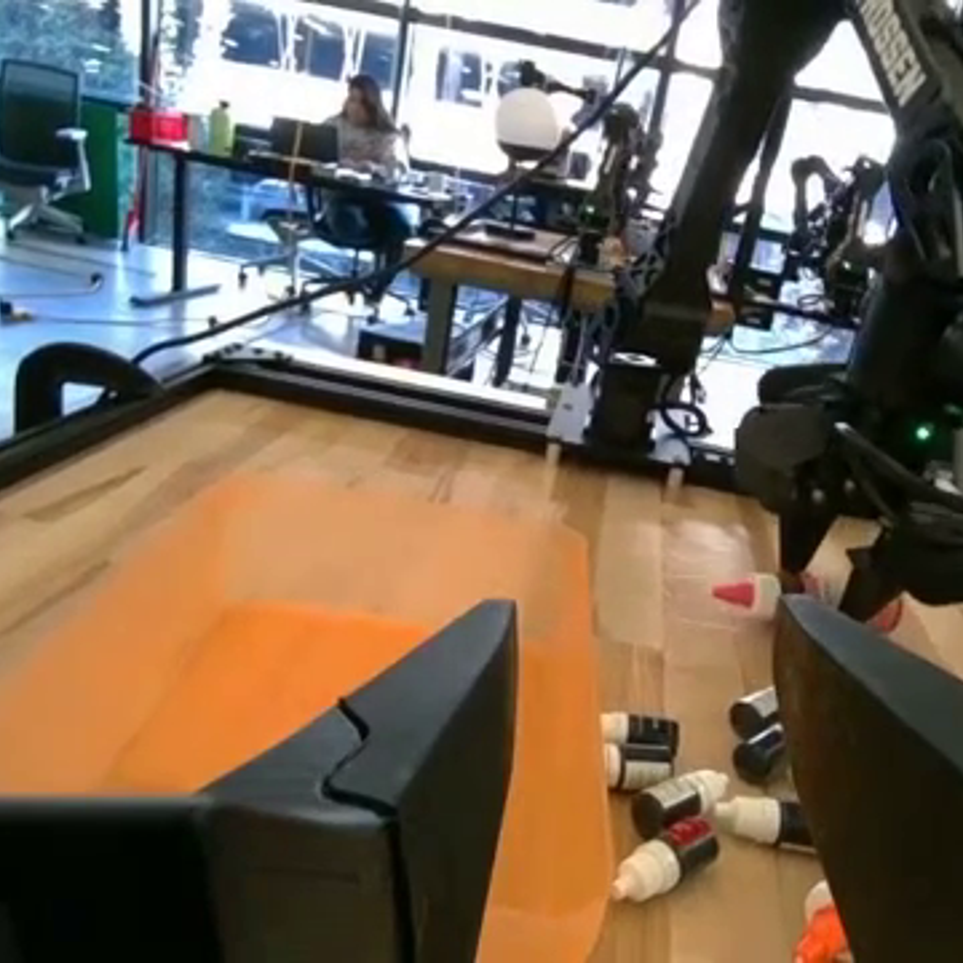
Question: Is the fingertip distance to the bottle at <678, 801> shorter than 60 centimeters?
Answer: Yes

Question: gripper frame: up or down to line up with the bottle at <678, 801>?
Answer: Down

